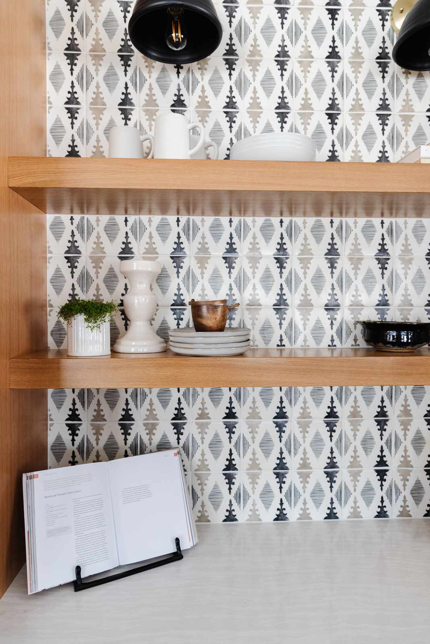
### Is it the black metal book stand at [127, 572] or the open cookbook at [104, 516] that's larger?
The open cookbook is bigger in reality.

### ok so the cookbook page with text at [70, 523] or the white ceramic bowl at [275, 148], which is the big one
my pick is the cookbook page with text

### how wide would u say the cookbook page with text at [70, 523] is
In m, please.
I'd say 0.18 m.

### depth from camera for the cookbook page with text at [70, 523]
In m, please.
1.41 m, roughly.

